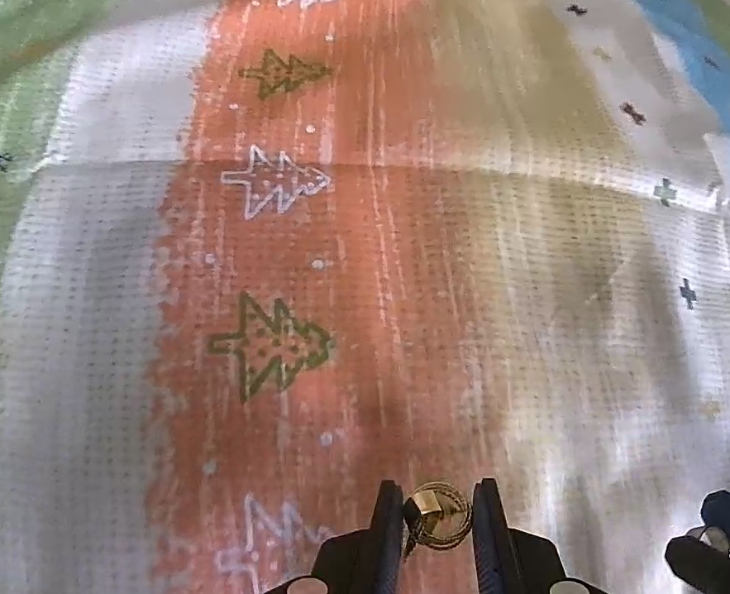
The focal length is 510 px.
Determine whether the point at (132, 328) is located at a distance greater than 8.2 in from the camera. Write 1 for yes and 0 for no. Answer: 0
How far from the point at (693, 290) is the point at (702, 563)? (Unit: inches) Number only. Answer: 5.8
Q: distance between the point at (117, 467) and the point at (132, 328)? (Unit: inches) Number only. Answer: 1.8
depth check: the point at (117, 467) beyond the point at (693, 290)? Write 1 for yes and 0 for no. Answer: 0
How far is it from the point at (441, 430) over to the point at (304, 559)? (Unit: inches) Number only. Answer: 2.5
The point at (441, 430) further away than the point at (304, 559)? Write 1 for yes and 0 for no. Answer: 1
